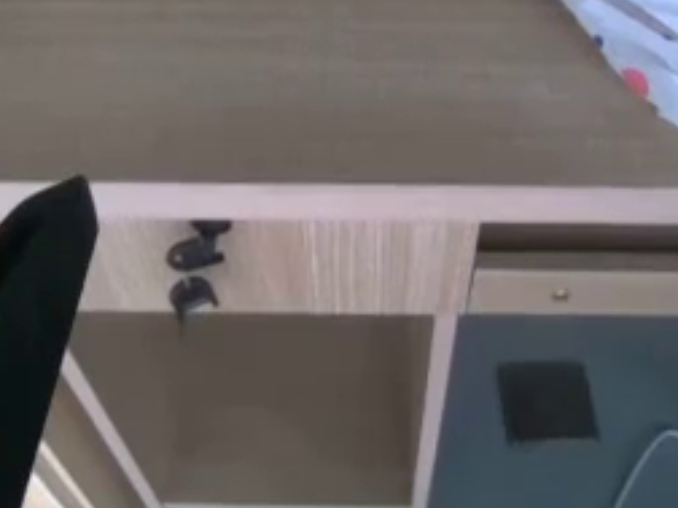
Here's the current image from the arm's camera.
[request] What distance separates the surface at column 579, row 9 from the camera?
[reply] 17.5 in
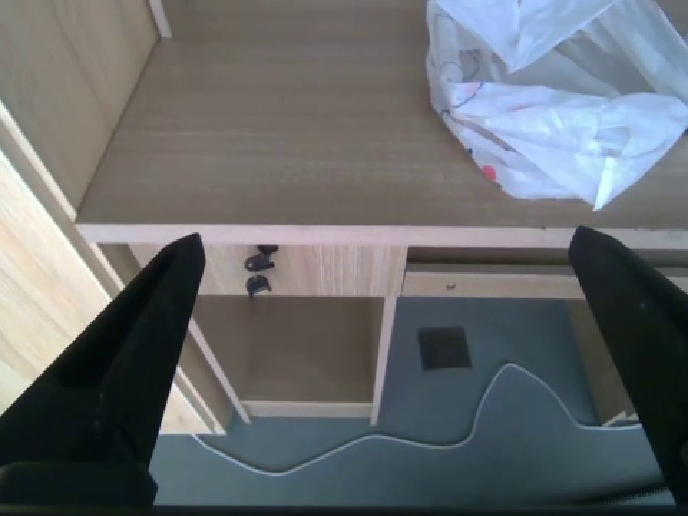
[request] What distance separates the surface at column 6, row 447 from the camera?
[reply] 2.7 in
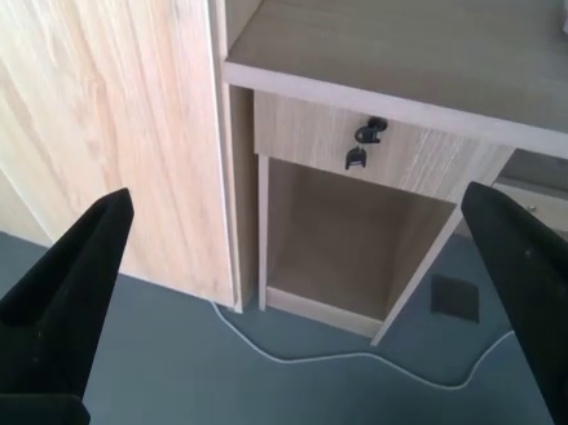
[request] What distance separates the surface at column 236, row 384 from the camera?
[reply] 36.5 in
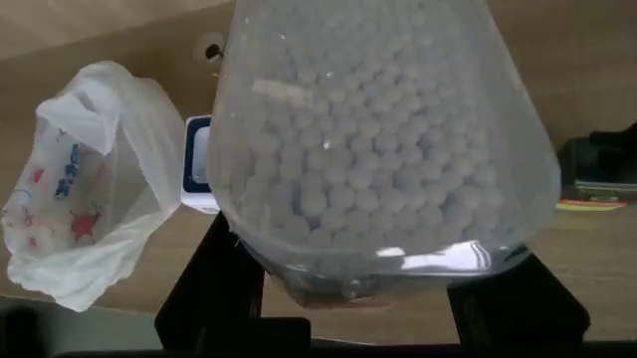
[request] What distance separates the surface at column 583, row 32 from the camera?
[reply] 13.6 in
